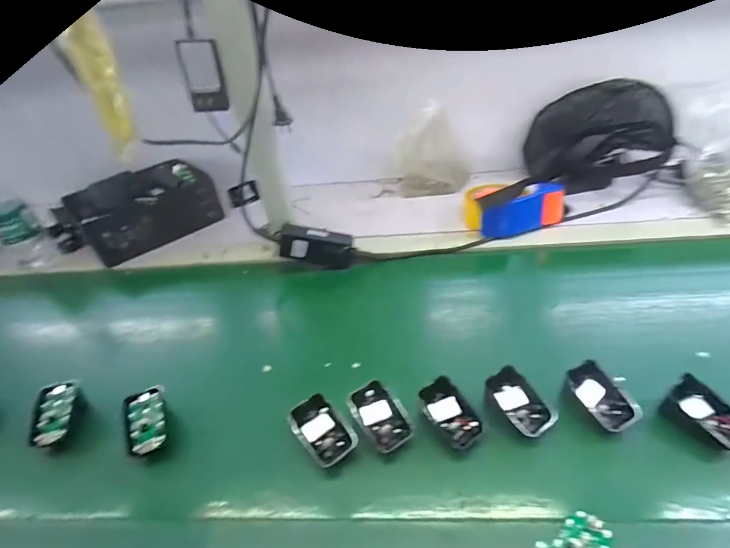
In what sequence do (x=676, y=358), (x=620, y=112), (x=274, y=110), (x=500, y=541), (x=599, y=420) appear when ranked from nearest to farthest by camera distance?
(x=500, y=541)
(x=599, y=420)
(x=676, y=358)
(x=274, y=110)
(x=620, y=112)

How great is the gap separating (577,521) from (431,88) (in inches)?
26.23

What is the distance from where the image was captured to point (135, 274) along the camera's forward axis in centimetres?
71.8

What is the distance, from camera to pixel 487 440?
0.407 metres

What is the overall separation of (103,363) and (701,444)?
3.147ft

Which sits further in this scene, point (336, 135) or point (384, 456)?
point (336, 135)

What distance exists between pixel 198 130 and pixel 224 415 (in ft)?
2.169

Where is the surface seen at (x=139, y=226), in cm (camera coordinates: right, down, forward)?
(-41.8, -8.8, 73.4)

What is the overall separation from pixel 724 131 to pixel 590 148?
0.203 metres

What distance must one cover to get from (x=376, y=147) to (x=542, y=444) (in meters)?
0.552

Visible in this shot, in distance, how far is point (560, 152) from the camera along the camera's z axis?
810 mm

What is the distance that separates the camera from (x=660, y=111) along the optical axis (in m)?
0.695

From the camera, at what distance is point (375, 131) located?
713 millimetres

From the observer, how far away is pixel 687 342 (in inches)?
19.01

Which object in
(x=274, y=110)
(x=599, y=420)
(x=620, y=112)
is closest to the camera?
(x=599, y=420)

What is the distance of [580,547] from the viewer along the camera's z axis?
321 mm

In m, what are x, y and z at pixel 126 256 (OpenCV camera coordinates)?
(-0.451, -0.033, 0.750)

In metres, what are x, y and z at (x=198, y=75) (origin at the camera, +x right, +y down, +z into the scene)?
(-0.210, -0.250, 0.499)

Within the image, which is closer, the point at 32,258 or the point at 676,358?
the point at 676,358

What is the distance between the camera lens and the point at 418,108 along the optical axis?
28.58 inches

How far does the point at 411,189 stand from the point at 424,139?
110 millimetres

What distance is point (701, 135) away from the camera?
0.663 m

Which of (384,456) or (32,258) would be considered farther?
(32,258)
